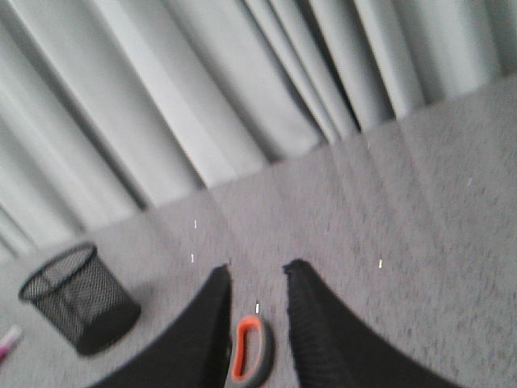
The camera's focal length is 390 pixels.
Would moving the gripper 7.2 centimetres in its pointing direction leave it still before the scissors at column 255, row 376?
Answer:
yes
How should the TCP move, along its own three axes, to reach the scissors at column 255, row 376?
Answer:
left by 0.3 centimetres, down by 17.0 centimetres, forward by 13.3 centimetres
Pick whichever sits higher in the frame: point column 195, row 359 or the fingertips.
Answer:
the fingertips
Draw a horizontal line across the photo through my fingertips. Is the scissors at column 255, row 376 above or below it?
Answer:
below
